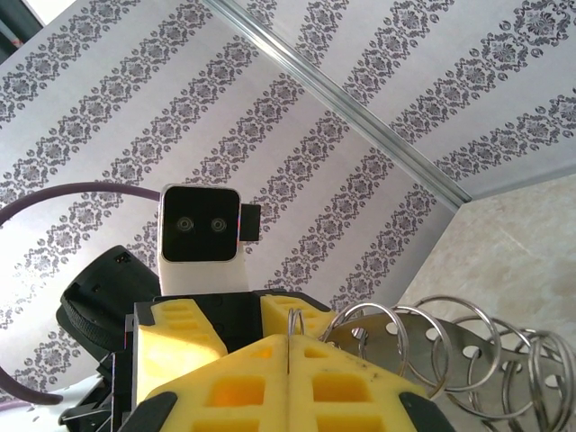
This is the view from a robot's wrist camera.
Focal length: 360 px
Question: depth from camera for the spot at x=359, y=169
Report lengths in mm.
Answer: Around 816 millimeters.

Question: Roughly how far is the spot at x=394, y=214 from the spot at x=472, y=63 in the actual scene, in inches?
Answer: It comes to 14.2 inches.

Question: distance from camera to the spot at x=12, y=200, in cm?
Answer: The camera is 68.2 centimeters from the spot at x=12, y=200.

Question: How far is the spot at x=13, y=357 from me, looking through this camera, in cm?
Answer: Its depth is about 65.1 centimeters.

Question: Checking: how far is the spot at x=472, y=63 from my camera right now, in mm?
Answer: I'd estimate 542 millimeters.

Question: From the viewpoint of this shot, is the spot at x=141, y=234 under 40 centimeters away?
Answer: No

